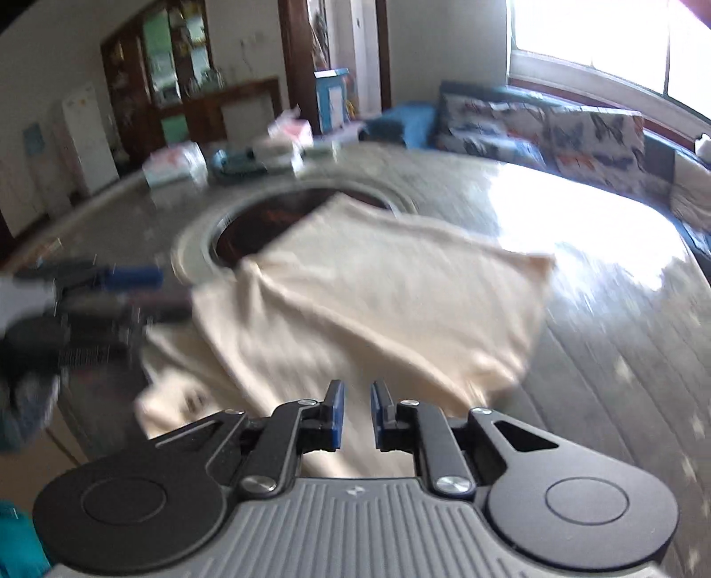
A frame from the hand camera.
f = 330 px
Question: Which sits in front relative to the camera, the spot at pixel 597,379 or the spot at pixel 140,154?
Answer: Of the spot at pixel 597,379 and the spot at pixel 140,154, the lower depth value goes to the spot at pixel 597,379.

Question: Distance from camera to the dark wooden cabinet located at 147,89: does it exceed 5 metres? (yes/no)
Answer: No.

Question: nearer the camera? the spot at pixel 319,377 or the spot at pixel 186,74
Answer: Comparing the spot at pixel 319,377 with the spot at pixel 186,74, the nearer to the camera is the spot at pixel 319,377.

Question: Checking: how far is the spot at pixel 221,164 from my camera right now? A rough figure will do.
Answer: The distance from the camera to the spot at pixel 221,164 is 0.6 metres.

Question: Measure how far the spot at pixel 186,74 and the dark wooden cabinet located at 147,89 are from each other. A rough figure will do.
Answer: As the crow flies, the spot at pixel 186,74 to the dark wooden cabinet located at 147,89 is 1.0 metres.

